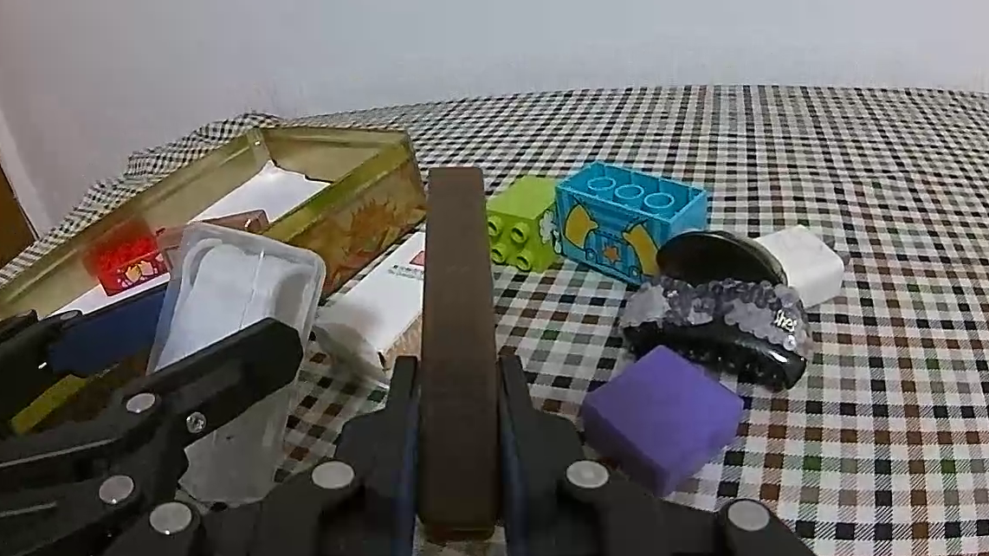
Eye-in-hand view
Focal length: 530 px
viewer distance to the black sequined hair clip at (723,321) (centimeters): 16
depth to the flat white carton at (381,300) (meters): 0.22
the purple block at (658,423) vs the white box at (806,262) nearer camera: purple block
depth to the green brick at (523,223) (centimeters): 24
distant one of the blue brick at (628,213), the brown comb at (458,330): blue brick
